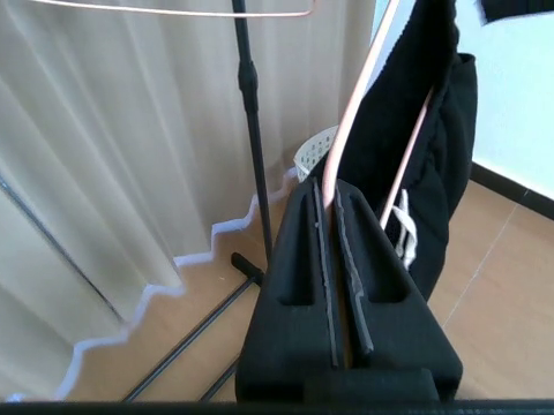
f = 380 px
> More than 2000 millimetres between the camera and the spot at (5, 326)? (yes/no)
no
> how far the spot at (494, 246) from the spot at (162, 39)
1295 millimetres
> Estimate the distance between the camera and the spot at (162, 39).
826 millimetres
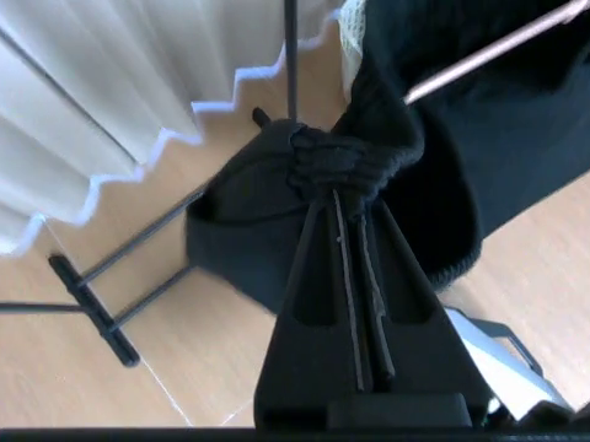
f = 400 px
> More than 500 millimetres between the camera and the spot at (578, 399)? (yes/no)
yes
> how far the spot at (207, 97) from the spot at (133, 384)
877 millimetres
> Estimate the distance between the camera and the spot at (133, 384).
1142 millimetres
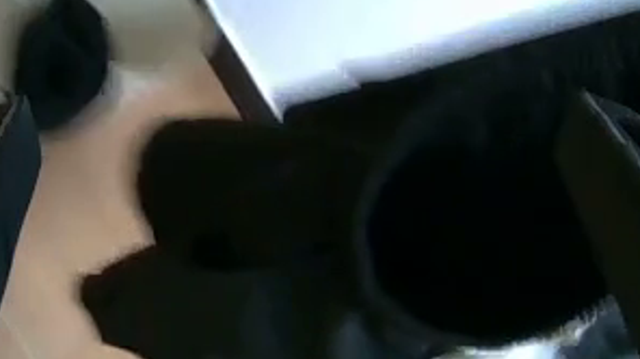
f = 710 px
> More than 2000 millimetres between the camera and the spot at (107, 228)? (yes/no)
no
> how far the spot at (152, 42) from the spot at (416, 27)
592 millimetres
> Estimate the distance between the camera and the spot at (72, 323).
1213 millimetres
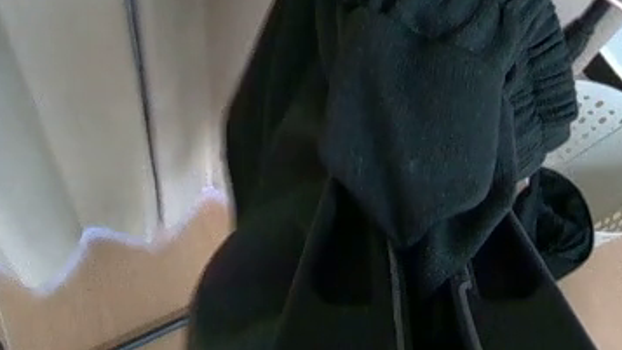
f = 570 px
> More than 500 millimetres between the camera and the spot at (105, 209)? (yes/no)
yes
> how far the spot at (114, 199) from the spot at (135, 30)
428 millimetres
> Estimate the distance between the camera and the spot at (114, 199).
1061 millimetres
